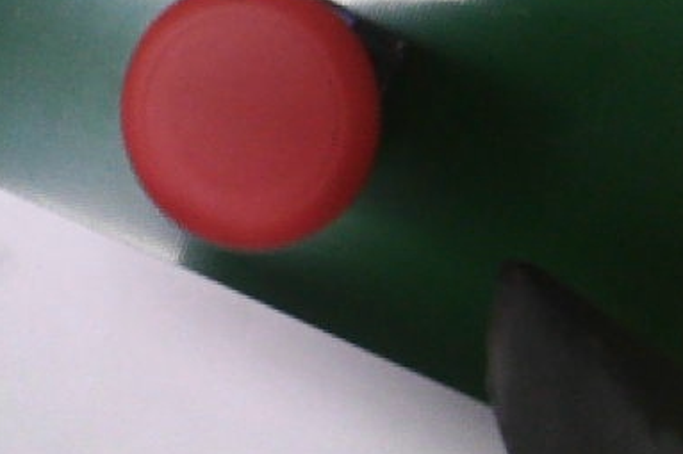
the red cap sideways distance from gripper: right by 2 mm
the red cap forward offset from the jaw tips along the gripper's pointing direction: 6 mm
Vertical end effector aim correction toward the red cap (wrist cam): up
